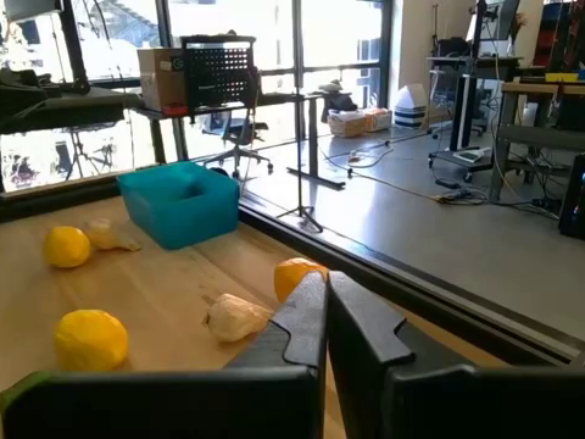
How much farther off is the surface at (518, 48) than the surface at (189, 45)? A rough figure will do. Tell me briefly. -> The surface at (518, 48) is 1.0m farther back.
How much farther off is the surface at (521, 240) than the surface at (27, 239)? A rough figure will do. Tell me briefly. -> The surface at (521, 240) is 1.9m farther back.
How much farther off is the surface at (418, 196) than the surface at (174, 106)? A rough figure will do. Tell me briefly. -> The surface at (418, 196) is 0.7m farther back.
How far off is the surface at (496, 26) from whoever took this picture? A rough figure will do. Tell me briefly. -> It's 3.2m away.
What is the true 3D distance from the surface at (27, 239) to the surface at (496, 26)? A rough figure will do. Tell me briefly. -> It's about 3.7m.
The surface at (518, 48) to the surface at (174, 106), how far? A rough figure will do. Tell me briefly. -> 2.9m
